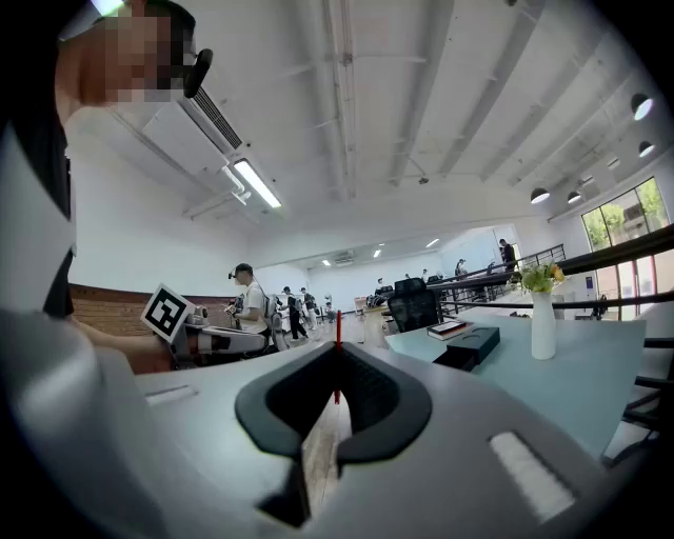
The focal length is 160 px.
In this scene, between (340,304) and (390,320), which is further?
(340,304)

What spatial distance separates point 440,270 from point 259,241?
569.9 centimetres

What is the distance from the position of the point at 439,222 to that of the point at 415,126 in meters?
2.278

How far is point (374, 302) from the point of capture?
321.3 centimetres

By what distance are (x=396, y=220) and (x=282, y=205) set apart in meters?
2.666

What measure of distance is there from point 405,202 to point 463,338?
3772 mm

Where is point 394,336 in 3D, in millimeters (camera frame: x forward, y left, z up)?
(1069, -391, -526)

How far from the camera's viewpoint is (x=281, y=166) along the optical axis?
2.438 m

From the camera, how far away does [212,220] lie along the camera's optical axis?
2.773 m

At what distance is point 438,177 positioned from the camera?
3.424m

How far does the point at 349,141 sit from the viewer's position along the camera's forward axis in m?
2.121

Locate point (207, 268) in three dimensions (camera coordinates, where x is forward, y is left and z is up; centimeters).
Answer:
(259.5, 261.5, -9.0)

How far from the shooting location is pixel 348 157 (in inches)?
95.95

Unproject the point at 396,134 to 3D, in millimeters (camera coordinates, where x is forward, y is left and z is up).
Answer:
(2266, -988, 2314)

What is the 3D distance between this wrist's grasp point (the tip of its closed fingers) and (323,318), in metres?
5.305

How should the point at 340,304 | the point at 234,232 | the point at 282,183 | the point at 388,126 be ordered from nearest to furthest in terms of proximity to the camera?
the point at 388,126, the point at 282,183, the point at 234,232, the point at 340,304

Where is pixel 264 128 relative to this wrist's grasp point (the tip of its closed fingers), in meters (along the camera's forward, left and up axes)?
(1.587, 1.055, 1.952)

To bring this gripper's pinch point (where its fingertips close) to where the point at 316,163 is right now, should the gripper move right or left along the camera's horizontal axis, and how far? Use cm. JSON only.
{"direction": "left", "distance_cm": 43.3}

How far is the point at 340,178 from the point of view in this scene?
290.7 cm

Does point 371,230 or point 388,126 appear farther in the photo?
point 371,230

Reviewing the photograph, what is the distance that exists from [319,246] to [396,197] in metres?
2.282

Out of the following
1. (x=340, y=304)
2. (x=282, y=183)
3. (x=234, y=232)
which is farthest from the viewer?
(x=340, y=304)

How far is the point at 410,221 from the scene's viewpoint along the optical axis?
356.6 cm

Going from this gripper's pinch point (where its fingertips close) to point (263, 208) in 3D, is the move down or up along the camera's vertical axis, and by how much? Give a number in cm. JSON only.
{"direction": "up", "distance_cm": 112.7}

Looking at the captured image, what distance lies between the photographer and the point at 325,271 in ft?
17.038

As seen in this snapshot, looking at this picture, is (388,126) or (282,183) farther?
(282,183)

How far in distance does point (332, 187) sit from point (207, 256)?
9.590ft
